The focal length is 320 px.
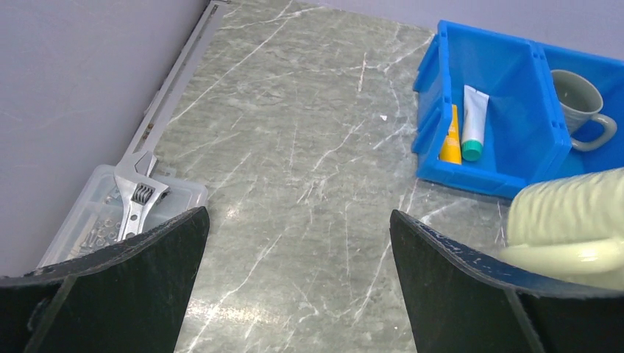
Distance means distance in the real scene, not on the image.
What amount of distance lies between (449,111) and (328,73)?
24.2 cm

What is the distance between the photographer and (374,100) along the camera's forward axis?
54.0 cm

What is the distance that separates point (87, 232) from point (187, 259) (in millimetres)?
290

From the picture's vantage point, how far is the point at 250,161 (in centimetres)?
45.4

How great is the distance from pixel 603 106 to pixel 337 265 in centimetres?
50.5

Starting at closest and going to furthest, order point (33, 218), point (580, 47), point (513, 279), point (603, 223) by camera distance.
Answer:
point (513, 279)
point (603, 223)
point (33, 218)
point (580, 47)

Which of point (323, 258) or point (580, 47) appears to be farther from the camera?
point (580, 47)

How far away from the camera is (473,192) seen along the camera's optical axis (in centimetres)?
47.0

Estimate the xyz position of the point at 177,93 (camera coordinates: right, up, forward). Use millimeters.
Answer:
(-214, 137, 507)

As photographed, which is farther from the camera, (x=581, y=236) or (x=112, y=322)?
(x=581, y=236)

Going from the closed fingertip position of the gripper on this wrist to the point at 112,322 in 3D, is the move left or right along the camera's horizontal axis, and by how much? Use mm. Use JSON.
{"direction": "left", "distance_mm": 43}

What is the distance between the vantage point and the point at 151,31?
49.1cm

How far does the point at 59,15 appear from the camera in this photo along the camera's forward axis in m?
0.33

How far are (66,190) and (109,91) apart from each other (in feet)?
0.46

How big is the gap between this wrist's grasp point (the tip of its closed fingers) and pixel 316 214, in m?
0.28

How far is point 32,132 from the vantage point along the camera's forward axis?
323 mm

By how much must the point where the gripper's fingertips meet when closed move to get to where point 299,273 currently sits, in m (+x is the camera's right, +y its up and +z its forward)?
(-0.009, -0.098, 0.235)

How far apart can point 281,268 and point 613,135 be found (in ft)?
1.72

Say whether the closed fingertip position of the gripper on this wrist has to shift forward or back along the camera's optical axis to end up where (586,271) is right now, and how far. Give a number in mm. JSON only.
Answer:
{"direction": "forward", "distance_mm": 30}

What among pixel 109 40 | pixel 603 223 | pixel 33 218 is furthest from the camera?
pixel 109 40

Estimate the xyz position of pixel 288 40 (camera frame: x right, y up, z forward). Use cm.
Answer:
(-4.3, 25.6, 58.9)

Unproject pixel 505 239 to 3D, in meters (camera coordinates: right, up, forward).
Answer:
(0.270, -0.085, 0.439)

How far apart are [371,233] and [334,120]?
7.58 inches

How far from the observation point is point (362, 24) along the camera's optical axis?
2.098 feet

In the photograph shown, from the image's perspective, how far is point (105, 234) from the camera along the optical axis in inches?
13.42

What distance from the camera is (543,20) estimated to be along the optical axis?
0.61 meters

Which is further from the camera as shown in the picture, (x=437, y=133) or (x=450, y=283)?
(x=437, y=133)
